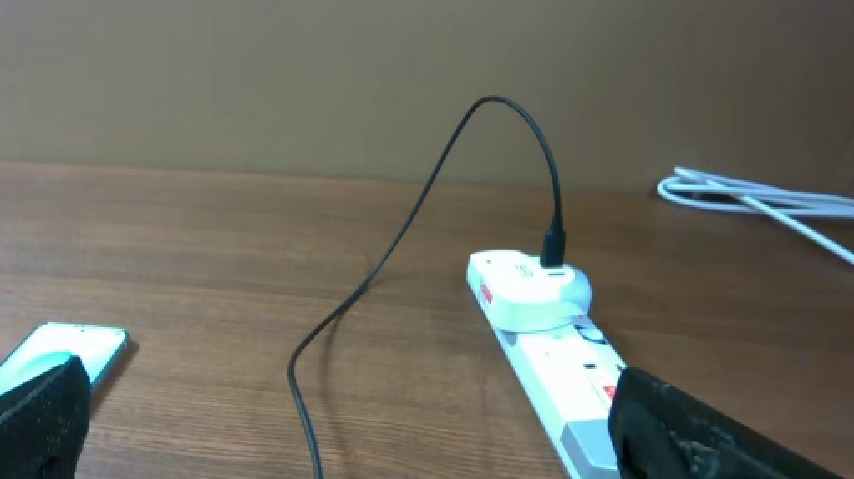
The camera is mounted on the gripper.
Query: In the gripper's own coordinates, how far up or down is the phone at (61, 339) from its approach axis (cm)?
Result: down by 17.0 cm
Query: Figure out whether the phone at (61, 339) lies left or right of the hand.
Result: left
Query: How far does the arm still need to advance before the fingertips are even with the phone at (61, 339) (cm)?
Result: 21.8 cm
